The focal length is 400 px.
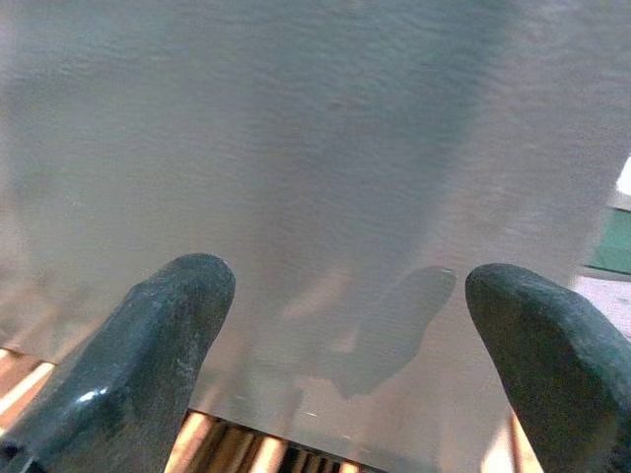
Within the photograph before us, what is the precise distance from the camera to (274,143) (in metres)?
0.12

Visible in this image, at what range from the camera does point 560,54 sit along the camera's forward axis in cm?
9.0

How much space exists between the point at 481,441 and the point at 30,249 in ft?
0.68

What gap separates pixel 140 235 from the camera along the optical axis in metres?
0.15

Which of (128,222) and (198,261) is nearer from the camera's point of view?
(198,261)

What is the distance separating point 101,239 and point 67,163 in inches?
1.25

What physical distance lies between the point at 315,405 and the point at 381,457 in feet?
0.13

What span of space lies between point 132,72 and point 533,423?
134 millimetres

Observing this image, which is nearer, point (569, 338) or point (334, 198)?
point (569, 338)

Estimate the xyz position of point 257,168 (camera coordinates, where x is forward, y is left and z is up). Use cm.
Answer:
(12.4, 1.8, 2.1)

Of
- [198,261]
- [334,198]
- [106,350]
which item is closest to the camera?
[106,350]

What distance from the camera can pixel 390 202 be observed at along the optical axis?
4.62 inches

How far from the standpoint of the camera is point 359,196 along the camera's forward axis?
0.12m

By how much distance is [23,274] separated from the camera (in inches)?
7.51

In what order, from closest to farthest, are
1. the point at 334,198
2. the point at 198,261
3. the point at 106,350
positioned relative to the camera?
1. the point at 106,350
2. the point at 198,261
3. the point at 334,198

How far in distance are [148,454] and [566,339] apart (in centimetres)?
7.0

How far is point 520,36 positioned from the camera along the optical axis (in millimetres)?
90

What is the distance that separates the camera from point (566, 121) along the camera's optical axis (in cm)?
9.6

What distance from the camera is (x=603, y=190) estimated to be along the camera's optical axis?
101 millimetres

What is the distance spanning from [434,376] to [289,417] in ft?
0.26

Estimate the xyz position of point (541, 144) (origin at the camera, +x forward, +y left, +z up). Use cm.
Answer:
(10.0, -5.5, 2.3)

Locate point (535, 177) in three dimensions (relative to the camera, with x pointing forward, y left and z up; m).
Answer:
(0.104, -0.056, 0.015)

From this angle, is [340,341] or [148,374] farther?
[340,341]
